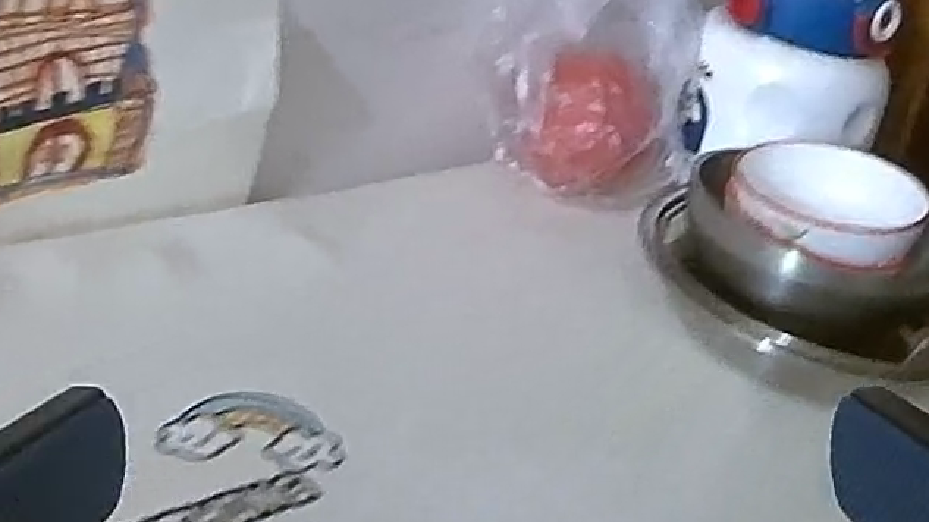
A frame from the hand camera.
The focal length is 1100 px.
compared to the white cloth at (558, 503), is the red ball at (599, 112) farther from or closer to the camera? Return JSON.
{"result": "farther"}
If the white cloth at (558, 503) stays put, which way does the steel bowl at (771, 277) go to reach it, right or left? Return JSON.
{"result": "left"}
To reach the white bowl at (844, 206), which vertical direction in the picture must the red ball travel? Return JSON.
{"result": "down"}
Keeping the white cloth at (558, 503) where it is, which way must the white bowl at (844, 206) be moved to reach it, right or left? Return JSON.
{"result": "left"}
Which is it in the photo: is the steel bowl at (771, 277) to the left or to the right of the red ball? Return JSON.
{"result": "right"}
